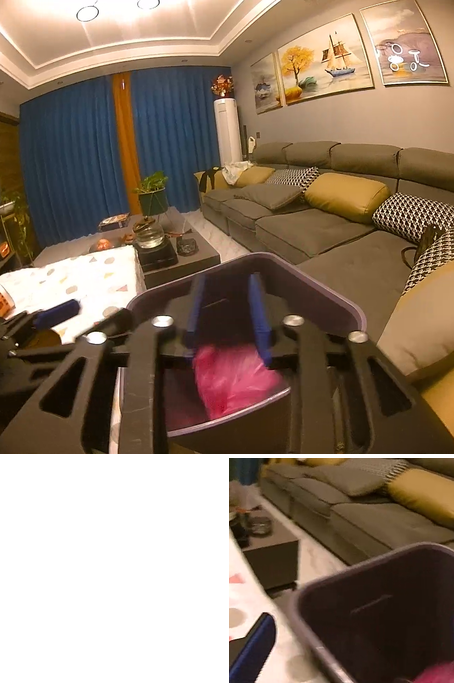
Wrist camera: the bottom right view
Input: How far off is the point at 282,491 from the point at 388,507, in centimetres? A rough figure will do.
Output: 99
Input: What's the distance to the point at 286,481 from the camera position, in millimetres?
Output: 1912
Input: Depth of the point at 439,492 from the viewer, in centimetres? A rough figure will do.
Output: 139
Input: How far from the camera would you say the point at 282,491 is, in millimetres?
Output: 2004
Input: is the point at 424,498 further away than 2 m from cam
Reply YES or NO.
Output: NO
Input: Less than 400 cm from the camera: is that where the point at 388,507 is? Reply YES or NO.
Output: YES
